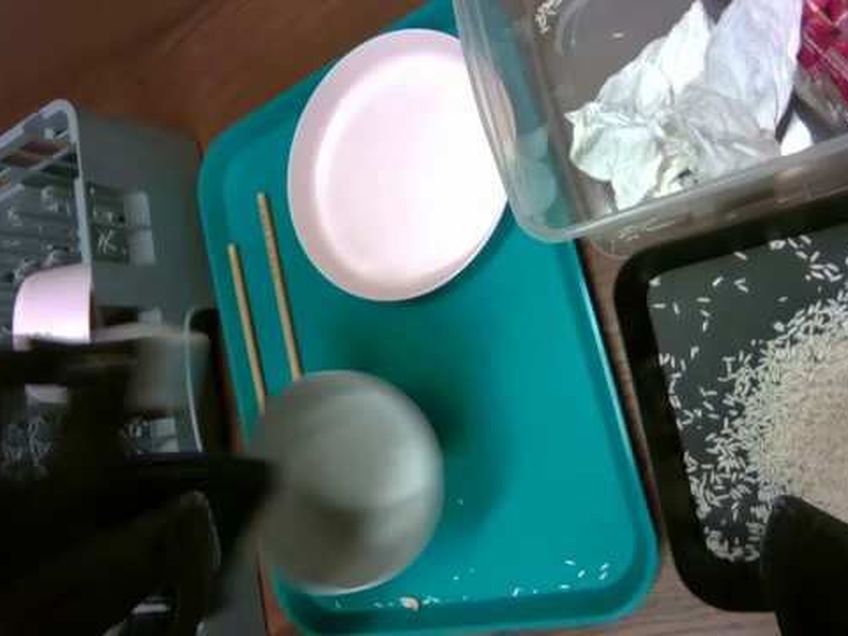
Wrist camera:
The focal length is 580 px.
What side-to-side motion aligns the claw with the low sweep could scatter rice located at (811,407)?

right by 165 mm

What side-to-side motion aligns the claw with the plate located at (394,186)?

left by 67 mm

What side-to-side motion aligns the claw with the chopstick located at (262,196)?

left by 186 mm

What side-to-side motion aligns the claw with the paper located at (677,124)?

right by 96 mm

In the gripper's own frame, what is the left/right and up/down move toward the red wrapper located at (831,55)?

right by 156 mm and up by 71 mm

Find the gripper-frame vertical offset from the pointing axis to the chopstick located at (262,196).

down by 35 mm

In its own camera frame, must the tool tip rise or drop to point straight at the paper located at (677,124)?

up

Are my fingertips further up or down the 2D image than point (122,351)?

down

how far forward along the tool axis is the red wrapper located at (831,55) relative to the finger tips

approximately 215 mm

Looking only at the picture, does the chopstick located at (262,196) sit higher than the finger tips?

yes

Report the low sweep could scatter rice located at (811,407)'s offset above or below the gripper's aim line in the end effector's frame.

down by 92 mm

